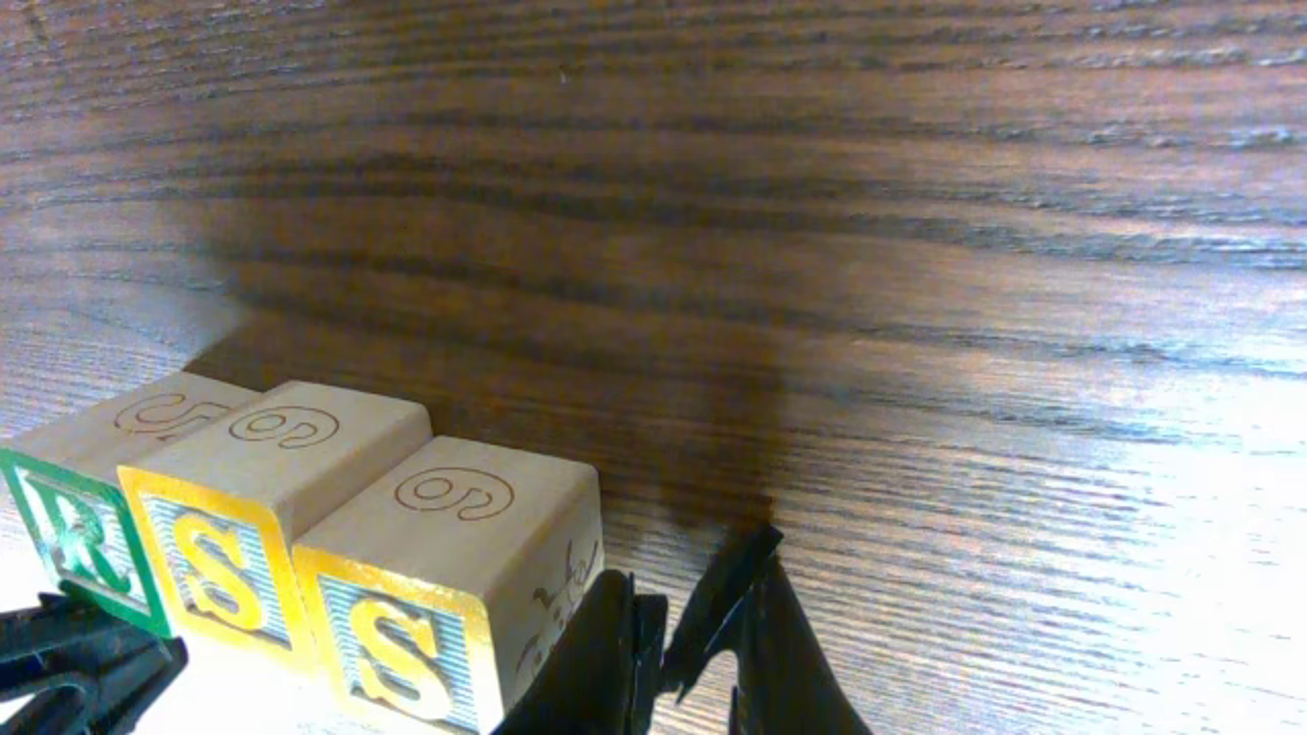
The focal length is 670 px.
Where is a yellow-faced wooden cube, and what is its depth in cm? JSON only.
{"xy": [248, 480], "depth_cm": 8.9}
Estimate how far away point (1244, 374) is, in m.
0.068
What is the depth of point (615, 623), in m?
0.071
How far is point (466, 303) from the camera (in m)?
0.100
